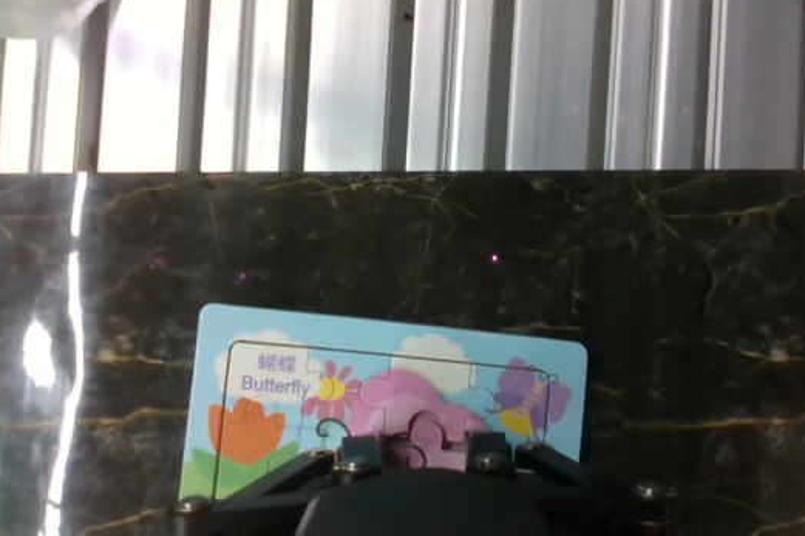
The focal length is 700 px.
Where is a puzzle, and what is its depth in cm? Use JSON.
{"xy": [309, 379], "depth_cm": 26.4}
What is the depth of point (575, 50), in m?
0.27
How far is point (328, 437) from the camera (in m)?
0.26
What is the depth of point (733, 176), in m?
0.27
